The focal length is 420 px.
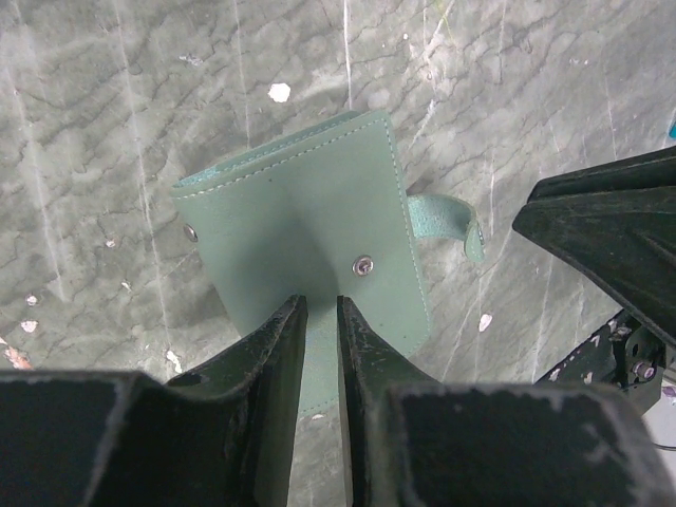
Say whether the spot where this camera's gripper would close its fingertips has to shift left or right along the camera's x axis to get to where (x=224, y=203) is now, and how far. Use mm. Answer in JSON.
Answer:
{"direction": "left", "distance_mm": 36}

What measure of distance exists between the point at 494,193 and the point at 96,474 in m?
0.201

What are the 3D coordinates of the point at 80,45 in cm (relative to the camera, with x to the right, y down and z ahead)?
(-7.2, -5.9, 11.5)

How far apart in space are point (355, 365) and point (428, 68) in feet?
0.430

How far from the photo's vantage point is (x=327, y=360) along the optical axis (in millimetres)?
167

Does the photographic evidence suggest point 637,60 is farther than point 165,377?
Yes

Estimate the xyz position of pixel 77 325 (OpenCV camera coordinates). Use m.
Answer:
(-0.086, 0.023, 0.136)

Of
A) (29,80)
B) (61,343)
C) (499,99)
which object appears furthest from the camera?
(499,99)

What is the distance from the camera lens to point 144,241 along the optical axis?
138mm

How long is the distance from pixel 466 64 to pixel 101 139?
5.59 inches

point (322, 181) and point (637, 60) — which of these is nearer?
point (322, 181)

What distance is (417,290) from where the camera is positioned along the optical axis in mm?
173

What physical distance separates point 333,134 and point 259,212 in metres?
0.035

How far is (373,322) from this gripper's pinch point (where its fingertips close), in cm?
2.6

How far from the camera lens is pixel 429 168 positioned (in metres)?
0.180

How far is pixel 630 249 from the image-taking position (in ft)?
0.411

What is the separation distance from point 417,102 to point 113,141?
11.3 cm

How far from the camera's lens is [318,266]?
0.149 meters

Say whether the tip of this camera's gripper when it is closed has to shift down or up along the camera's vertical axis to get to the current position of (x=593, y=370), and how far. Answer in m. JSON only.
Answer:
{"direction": "down", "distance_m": 0.062}

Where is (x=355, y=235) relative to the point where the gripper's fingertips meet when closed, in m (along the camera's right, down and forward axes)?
(0.005, -0.026, 0.001)

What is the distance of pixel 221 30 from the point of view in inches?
5.09

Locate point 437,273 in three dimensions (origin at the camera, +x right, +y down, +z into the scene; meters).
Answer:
(0.049, 0.008, 0.199)

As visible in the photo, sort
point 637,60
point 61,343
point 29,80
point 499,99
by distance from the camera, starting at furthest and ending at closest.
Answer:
point 637,60 → point 499,99 → point 61,343 → point 29,80

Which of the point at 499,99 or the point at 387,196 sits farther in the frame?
the point at 499,99

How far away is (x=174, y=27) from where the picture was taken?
0.124 m

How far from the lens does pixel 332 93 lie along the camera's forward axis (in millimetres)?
151

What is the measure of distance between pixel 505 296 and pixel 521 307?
0.018m
